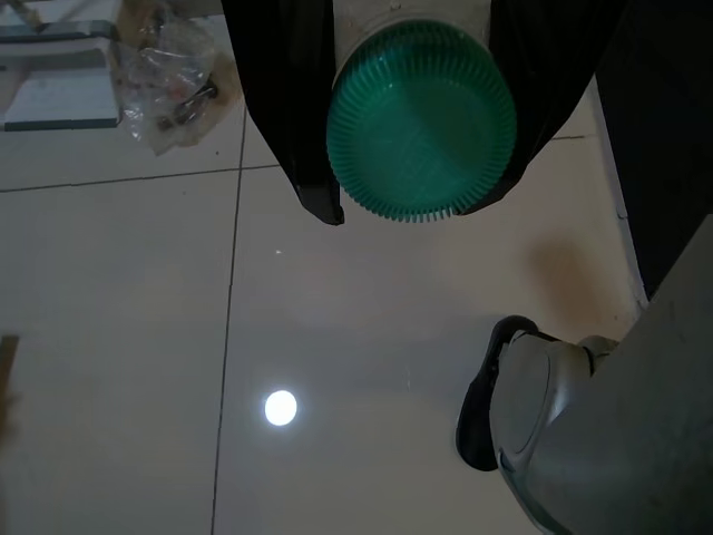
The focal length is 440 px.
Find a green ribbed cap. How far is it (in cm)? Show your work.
Location: (422, 116)
Edge pixels: (328, 120), (516, 120)
Size in pixels = 516 - 328 = 188 px
Actual size ~ 3.0 cm
Depth = focal length * actual size / size in pixels = 440 * 3.0 / 188 = 7.0 cm
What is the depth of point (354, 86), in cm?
6.5
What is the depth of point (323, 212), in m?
0.09
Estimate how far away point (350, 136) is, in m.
0.07
